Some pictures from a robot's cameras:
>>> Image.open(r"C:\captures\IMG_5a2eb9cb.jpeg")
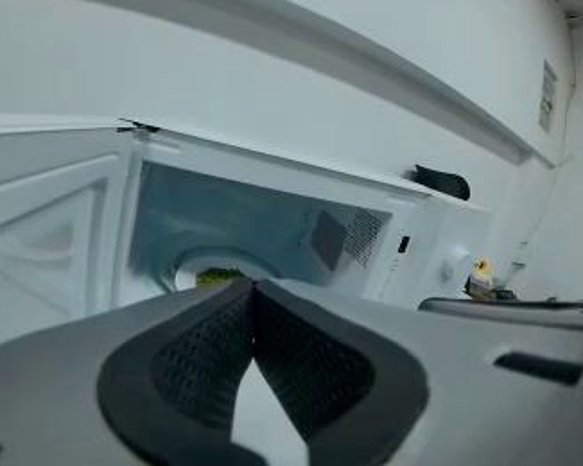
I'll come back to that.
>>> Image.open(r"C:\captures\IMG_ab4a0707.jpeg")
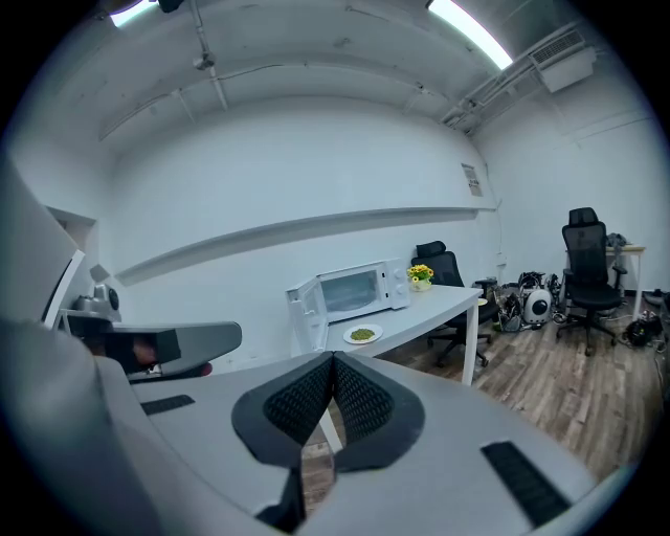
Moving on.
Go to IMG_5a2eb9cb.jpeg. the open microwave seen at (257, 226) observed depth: 0.56 metres
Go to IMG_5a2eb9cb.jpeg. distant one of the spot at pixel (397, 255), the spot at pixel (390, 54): the spot at pixel (390, 54)
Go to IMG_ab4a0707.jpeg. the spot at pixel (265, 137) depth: 1.21 metres
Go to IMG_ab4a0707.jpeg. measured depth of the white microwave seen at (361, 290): 1.03 metres
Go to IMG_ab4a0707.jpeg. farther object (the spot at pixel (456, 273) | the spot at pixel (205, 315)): the spot at pixel (456, 273)
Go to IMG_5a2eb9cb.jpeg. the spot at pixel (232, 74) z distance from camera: 0.84 metres
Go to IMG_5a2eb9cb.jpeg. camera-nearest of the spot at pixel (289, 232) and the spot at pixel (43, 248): the spot at pixel (43, 248)
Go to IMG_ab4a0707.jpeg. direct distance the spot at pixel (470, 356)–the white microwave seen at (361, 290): 0.83 metres
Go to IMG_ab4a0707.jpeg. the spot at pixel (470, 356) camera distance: 0.73 metres
